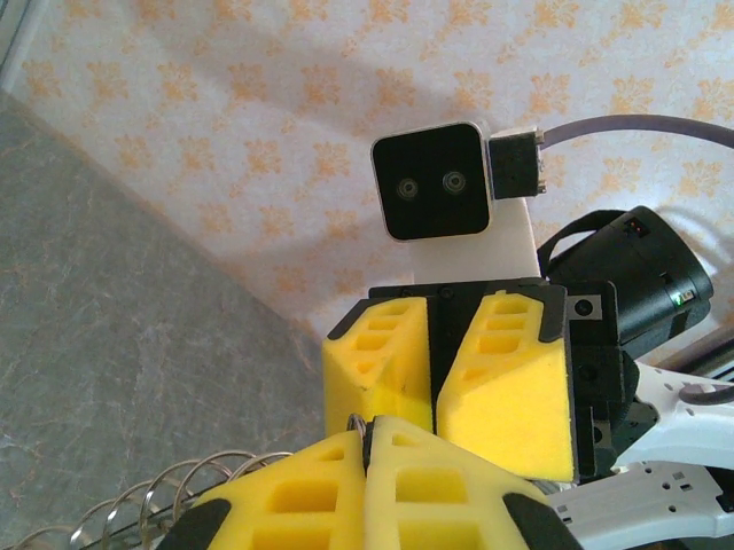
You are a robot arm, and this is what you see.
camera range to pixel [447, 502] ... 6.8 cm
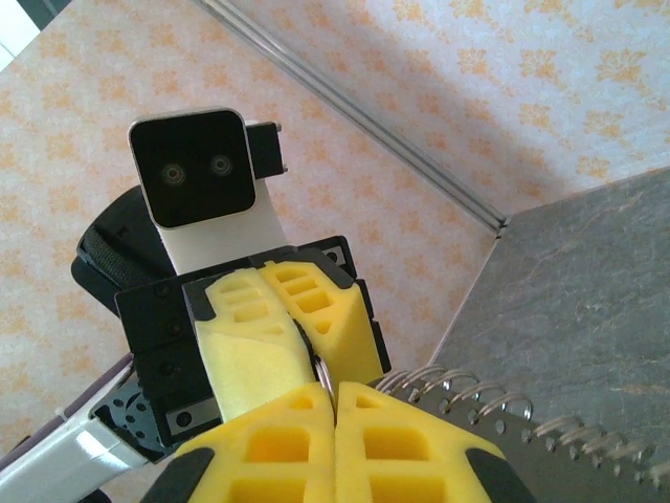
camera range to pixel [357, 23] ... 66.1 cm
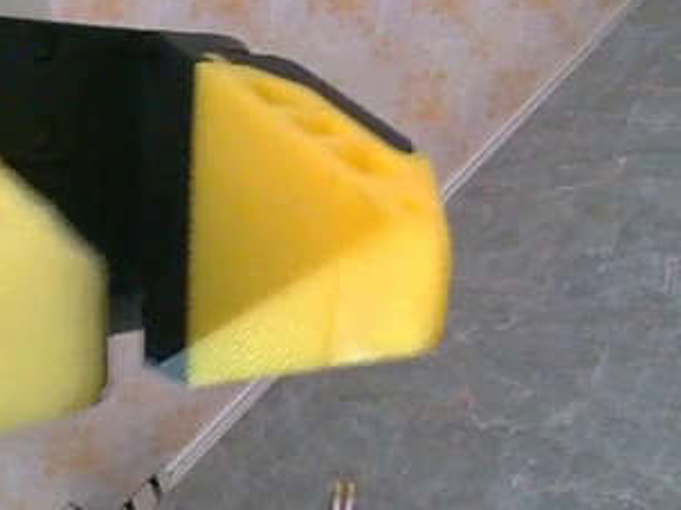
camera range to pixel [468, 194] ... 68.5 cm
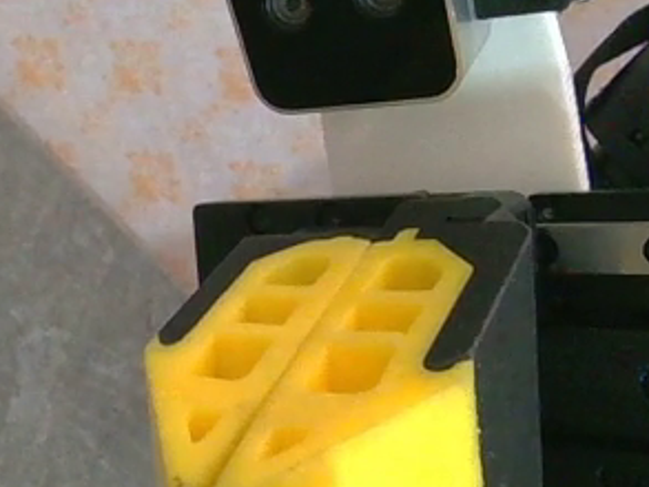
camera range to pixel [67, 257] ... 63.7 cm
